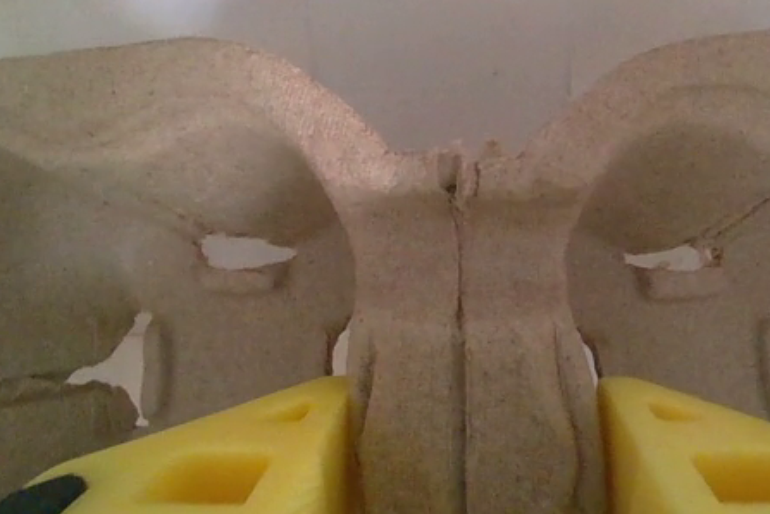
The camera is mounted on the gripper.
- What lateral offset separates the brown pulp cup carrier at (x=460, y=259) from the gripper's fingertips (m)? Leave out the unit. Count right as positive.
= -0.002
